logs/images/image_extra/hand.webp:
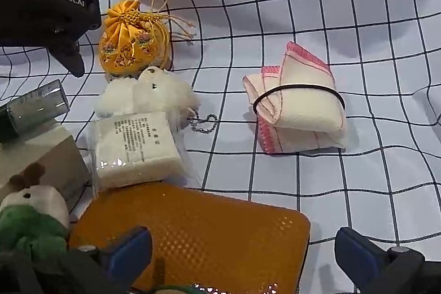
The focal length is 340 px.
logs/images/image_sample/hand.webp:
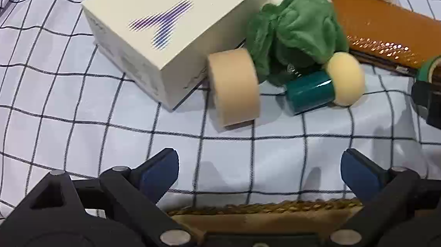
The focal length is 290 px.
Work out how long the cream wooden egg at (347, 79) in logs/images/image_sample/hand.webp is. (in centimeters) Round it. 4 centimetres.
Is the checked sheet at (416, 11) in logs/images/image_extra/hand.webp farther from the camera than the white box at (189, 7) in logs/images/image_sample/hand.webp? Yes.
